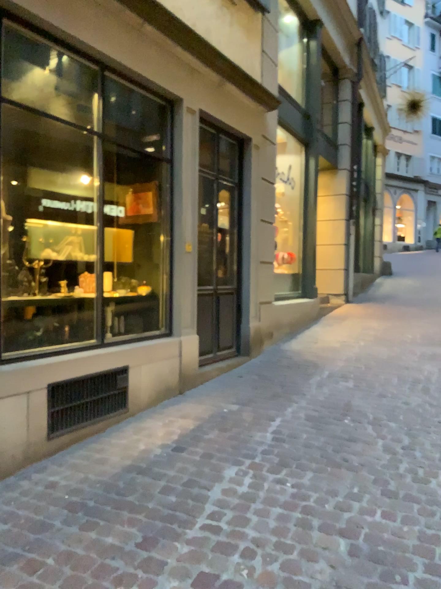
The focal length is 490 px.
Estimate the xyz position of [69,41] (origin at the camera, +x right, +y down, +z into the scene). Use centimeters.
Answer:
(-96, -157, 314)

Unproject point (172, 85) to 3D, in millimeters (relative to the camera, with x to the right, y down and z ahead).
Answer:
(-387, -1654, 4035)

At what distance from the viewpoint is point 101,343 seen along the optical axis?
3.51 metres

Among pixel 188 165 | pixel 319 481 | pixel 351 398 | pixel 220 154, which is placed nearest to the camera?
pixel 319 481

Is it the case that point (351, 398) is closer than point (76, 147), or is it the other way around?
point (76, 147)

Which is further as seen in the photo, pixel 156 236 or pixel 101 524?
pixel 156 236

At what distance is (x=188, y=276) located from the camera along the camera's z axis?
14.0ft

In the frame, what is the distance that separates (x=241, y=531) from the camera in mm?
2193

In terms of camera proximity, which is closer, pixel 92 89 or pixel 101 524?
pixel 101 524

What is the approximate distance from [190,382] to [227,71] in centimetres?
287

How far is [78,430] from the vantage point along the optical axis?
321 centimetres

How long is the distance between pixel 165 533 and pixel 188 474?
21.6 inches

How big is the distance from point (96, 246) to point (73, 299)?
453 millimetres

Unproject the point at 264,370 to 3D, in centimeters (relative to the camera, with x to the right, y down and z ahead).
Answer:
(43, 80, 482)

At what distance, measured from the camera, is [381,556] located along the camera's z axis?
2018 mm

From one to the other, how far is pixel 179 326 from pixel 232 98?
2.30 meters

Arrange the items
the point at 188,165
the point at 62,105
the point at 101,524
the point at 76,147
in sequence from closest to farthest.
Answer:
the point at 101,524 → the point at 62,105 → the point at 76,147 → the point at 188,165

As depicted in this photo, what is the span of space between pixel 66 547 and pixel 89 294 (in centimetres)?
178

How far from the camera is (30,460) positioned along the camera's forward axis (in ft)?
9.36

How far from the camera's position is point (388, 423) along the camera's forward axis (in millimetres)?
3428

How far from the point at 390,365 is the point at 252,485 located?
2736mm

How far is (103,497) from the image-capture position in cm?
248

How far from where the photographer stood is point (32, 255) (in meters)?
3.39
